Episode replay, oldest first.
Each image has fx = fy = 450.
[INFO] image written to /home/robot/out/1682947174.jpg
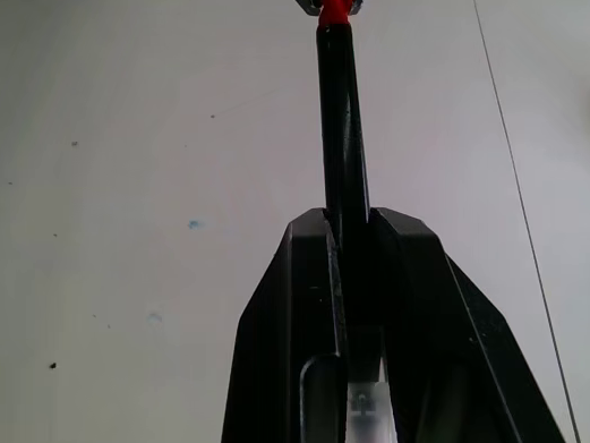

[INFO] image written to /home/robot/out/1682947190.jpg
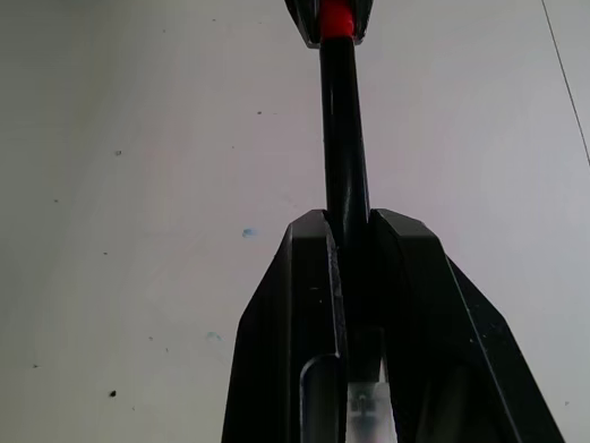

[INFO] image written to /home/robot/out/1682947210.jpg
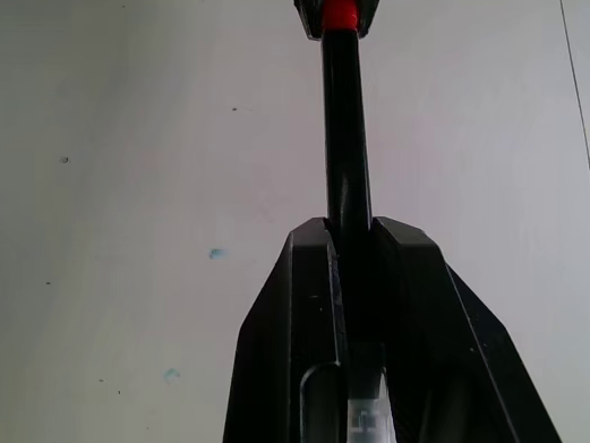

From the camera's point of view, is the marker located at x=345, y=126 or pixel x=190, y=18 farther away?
pixel x=190, y=18
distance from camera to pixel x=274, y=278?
73 mm
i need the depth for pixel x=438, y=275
71 mm
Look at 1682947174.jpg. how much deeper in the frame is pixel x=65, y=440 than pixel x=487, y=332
75 mm
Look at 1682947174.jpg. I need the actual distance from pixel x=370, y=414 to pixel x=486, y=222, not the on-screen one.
214 mm
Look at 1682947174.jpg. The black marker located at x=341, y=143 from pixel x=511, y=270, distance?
205 mm
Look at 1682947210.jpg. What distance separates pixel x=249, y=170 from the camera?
168 mm
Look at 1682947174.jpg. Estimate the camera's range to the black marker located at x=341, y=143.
95 mm
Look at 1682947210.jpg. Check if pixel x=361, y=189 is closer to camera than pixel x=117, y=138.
yes
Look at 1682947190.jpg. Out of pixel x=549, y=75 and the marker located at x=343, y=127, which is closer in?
the marker located at x=343, y=127
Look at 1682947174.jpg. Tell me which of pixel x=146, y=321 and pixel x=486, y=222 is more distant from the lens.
pixel x=486, y=222
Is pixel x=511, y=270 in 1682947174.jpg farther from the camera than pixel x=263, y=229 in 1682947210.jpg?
yes
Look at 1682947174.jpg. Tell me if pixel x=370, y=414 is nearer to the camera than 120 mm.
yes
